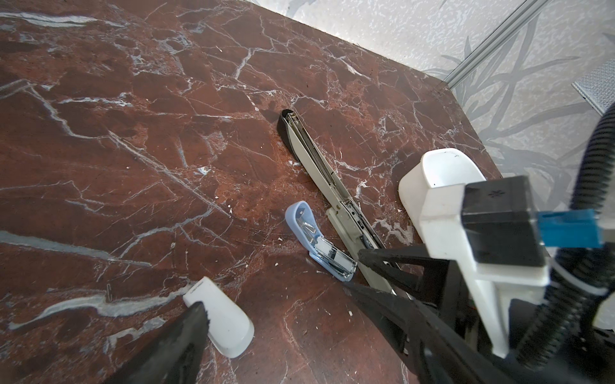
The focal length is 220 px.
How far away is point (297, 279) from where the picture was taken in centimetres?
22.9

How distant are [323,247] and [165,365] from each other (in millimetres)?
184

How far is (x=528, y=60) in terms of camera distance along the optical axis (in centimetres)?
59.8

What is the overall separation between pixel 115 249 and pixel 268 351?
152 mm

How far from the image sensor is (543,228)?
0.095 m

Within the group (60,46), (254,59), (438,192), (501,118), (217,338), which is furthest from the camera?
(501,118)

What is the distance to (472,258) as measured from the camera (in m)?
0.108

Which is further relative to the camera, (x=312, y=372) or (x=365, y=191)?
(x=365, y=191)

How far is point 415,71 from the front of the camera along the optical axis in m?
0.637

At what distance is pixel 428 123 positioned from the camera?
52.7 cm

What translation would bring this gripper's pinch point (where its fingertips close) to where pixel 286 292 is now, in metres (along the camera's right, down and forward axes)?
(-0.020, 0.045, 0.125)

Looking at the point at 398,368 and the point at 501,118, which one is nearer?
the point at 398,368

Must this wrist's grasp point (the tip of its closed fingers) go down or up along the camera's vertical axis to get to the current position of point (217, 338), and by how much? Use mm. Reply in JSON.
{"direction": "down", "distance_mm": 47}

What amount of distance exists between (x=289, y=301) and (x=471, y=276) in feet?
0.524

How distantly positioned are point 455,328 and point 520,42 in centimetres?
84.2

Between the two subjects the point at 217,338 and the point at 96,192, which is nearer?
the point at 217,338

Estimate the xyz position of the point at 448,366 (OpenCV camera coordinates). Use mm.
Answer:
(45, 52, 68)

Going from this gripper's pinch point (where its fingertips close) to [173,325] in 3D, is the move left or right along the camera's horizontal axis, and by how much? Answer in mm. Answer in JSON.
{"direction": "left", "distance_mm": 47}

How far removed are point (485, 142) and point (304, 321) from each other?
0.779 metres

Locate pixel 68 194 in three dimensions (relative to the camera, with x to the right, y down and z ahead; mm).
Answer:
(-198, 3, 179)

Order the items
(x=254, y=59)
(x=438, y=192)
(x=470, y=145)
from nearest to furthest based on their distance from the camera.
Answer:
(x=438, y=192)
(x=254, y=59)
(x=470, y=145)

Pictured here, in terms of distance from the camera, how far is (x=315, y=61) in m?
0.428

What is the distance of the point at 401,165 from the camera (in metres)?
0.403

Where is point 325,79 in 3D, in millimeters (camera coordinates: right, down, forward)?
(37, -201, 417)

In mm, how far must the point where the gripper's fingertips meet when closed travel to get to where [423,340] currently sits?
47

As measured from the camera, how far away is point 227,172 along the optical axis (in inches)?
9.77

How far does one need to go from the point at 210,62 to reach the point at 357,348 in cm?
38.6
